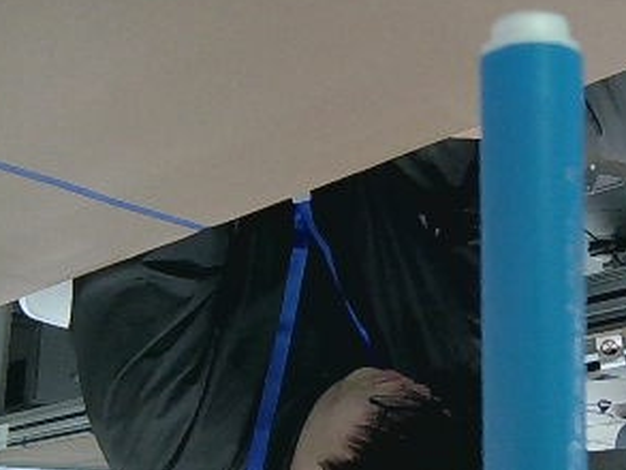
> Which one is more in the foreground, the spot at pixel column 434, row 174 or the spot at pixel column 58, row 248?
spot at pixel column 58, row 248
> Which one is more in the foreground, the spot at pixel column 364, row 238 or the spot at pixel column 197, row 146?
spot at pixel column 197, row 146
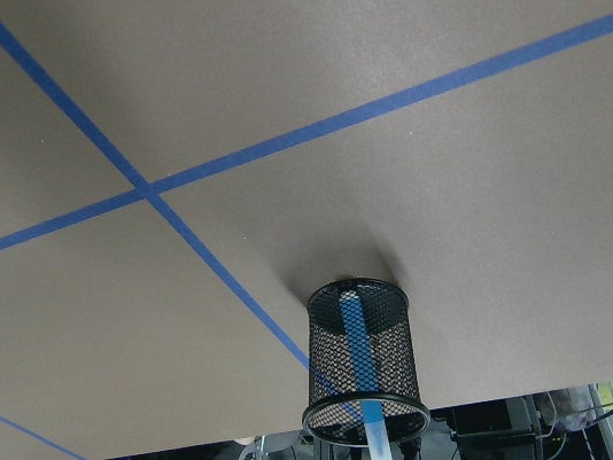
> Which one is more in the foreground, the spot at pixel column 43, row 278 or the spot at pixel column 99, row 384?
spot at pixel column 43, row 278
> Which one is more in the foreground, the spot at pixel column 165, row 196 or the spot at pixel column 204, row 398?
spot at pixel column 165, row 196
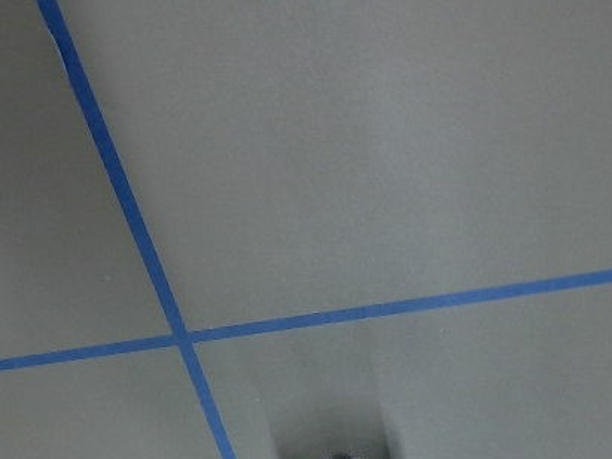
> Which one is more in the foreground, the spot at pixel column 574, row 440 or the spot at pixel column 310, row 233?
spot at pixel column 310, row 233
